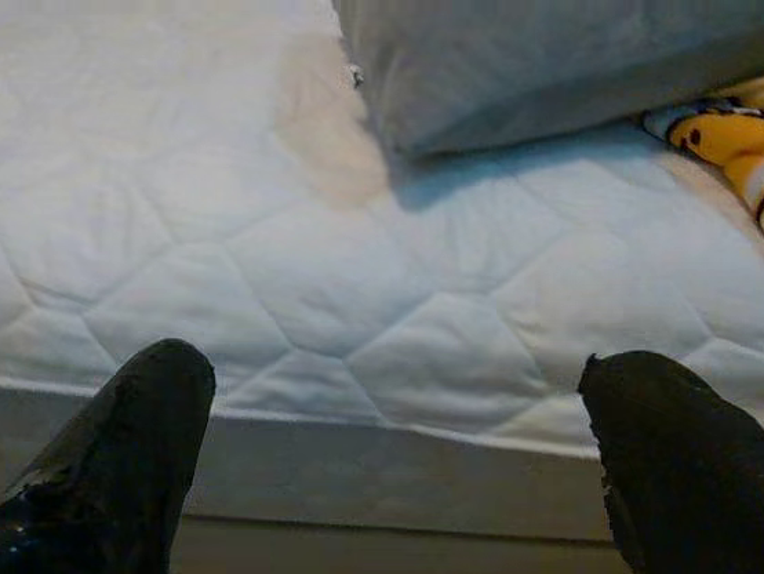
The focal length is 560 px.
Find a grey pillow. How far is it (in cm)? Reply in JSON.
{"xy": [464, 75], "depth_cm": 33.5}
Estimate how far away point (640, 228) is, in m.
0.373
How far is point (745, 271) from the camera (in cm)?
35.4
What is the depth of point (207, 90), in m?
0.491
